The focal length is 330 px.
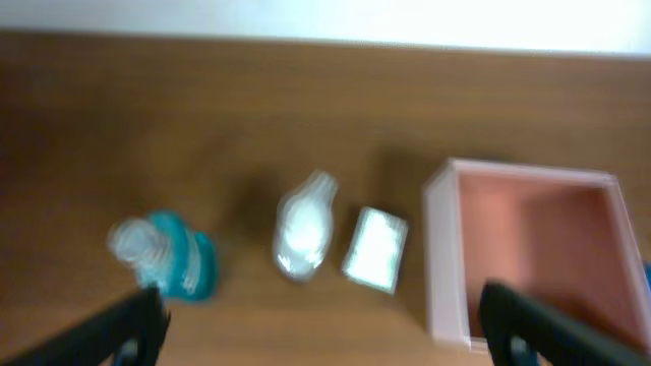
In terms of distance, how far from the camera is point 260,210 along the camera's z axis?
44.5cm

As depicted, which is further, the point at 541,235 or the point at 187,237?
the point at 541,235

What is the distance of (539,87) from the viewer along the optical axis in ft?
1.814

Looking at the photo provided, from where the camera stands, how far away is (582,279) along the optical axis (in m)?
0.407

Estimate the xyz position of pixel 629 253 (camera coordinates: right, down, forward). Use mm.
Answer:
(325, 75, 352)

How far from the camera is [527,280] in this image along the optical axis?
423 mm

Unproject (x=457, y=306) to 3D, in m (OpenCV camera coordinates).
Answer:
(0.134, 0.127, 0.339)

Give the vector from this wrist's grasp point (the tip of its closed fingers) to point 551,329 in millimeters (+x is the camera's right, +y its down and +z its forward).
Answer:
(47, -4, -28)

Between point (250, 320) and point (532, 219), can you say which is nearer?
point (250, 320)

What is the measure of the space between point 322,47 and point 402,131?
0.673 feet

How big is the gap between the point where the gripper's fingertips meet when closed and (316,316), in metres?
0.327

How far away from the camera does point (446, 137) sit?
505mm

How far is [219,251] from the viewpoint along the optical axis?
421 mm

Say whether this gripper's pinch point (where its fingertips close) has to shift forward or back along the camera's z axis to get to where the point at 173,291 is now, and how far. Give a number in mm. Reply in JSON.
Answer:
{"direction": "forward", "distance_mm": 219}

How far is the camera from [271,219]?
1.447ft

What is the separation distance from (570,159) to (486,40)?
234 mm

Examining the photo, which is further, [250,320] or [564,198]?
[564,198]

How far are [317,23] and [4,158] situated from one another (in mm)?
493

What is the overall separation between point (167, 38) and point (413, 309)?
1.877 feet

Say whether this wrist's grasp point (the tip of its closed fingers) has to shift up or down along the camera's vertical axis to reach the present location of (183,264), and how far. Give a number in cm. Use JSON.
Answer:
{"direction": "down", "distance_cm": 4.2}

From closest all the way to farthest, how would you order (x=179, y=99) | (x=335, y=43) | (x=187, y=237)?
1. (x=187, y=237)
2. (x=179, y=99)
3. (x=335, y=43)

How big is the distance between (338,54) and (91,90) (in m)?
0.396

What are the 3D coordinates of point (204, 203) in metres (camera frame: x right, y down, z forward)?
(-0.165, 0.027, 0.445)

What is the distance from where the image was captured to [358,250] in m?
0.406

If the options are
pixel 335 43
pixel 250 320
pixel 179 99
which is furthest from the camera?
pixel 335 43

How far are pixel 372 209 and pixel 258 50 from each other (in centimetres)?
33.1

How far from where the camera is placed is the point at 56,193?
44.0 cm
